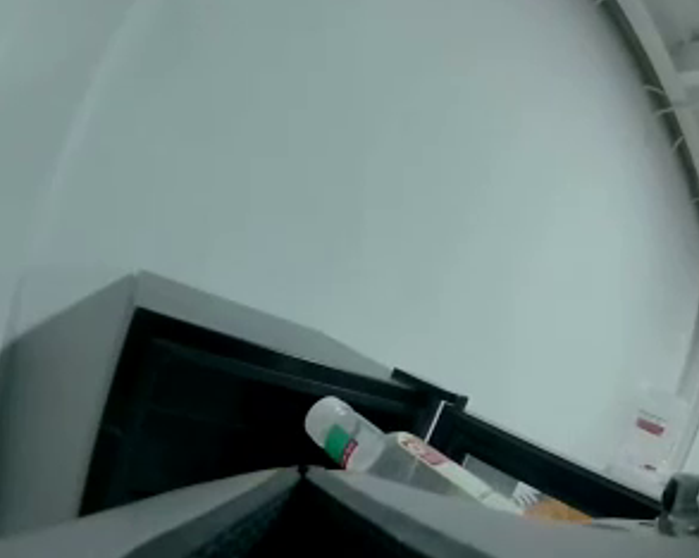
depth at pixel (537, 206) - 1.095 m
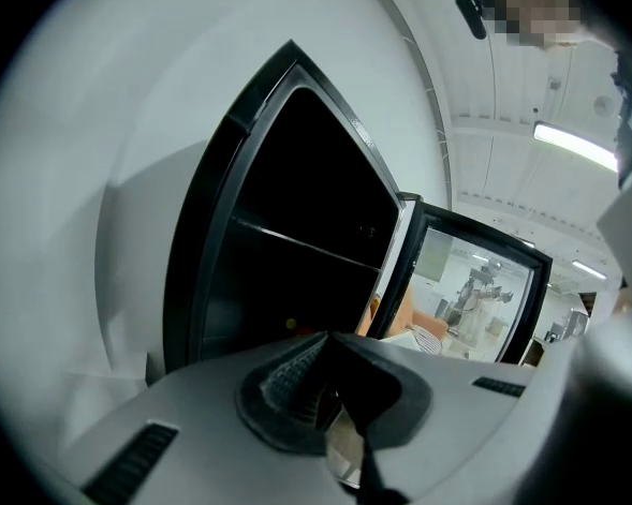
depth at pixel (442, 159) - 1.852 m
